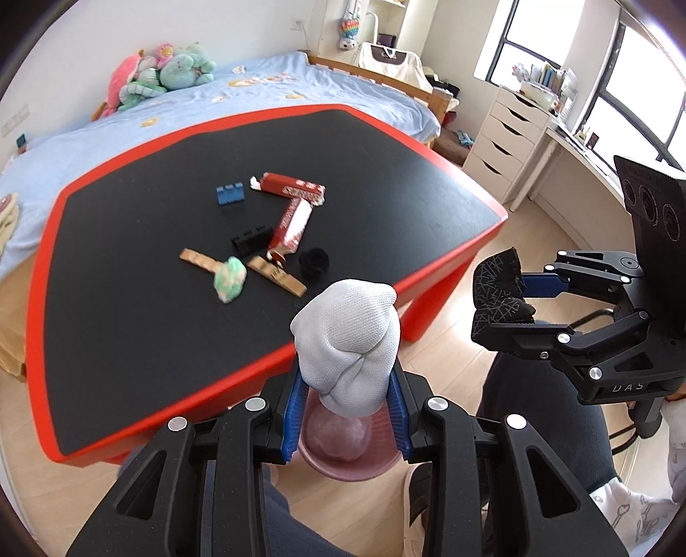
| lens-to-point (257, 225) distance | 26.6 cm |
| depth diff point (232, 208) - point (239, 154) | -7.2 cm |
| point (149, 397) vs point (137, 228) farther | point (137, 228) |
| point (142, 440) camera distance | 13.8 cm |
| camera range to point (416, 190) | 35.8 cm |
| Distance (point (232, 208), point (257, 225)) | 4.6 cm |
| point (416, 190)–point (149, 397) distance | 40.0 cm |
